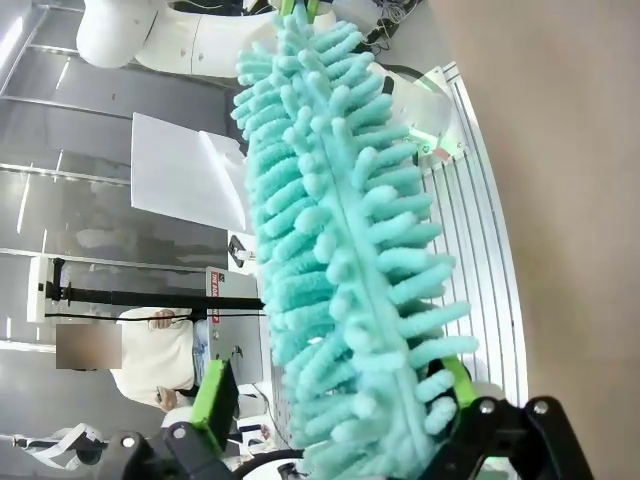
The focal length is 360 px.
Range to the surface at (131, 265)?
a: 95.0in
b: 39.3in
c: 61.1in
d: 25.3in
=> a
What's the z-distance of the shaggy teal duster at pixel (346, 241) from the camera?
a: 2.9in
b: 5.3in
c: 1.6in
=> b
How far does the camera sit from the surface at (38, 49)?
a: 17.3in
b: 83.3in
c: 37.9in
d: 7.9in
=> b
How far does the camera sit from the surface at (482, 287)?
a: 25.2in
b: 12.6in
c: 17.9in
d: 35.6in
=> a
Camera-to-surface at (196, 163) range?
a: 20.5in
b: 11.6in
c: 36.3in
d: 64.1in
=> c
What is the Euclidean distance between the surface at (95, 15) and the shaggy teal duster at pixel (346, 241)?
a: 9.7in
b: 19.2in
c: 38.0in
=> b
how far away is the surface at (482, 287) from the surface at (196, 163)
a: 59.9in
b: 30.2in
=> b
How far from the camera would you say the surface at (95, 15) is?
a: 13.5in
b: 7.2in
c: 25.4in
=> a
